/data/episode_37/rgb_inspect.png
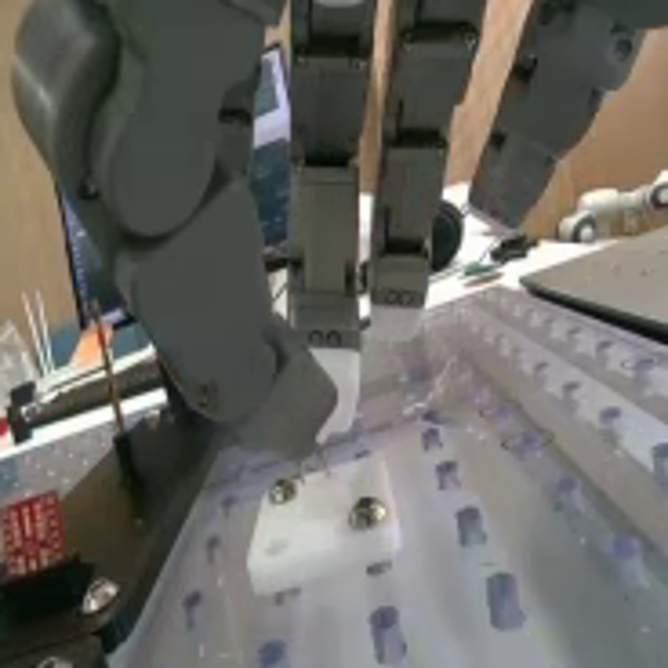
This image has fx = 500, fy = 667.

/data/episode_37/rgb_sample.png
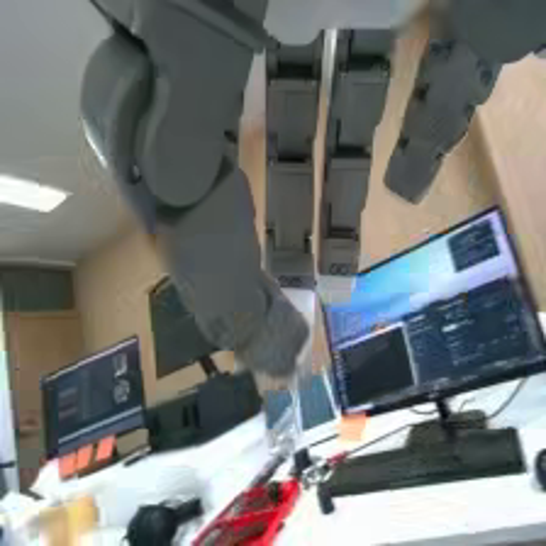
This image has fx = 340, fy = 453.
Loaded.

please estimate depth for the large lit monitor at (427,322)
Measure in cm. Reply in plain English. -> That's 91 centimeters.
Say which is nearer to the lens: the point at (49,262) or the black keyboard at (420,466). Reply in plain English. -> It's the black keyboard at (420,466).
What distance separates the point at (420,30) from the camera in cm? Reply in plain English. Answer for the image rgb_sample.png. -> 258 centimeters from the camera.
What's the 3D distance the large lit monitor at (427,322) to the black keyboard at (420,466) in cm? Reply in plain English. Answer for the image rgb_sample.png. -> Around 30 centimeters.
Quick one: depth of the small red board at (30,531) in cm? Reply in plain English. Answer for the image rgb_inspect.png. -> Looks like 14 centimeters.
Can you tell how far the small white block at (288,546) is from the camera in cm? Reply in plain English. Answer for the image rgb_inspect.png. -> Somewhere near 13 centimeters.
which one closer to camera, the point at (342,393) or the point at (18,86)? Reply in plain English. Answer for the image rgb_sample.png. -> That would be the point at (342,393).
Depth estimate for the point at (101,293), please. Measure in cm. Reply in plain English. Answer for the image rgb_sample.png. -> Somewhere near 412 centimeters.
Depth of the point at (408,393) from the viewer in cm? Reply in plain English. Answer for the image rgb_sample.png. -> I'd say 91 centimeters.
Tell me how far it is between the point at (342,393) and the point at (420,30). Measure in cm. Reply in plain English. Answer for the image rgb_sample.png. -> approx 249 centimeters
